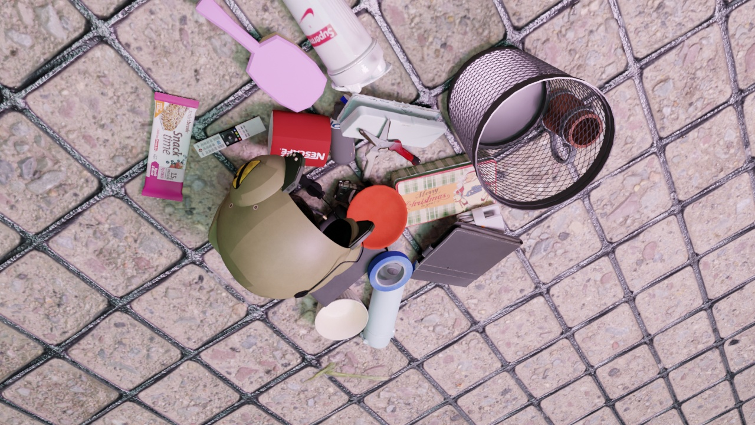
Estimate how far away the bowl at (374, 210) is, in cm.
102.1
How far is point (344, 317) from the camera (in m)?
1.14
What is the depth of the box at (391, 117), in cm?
93.7
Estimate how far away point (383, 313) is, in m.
1.16
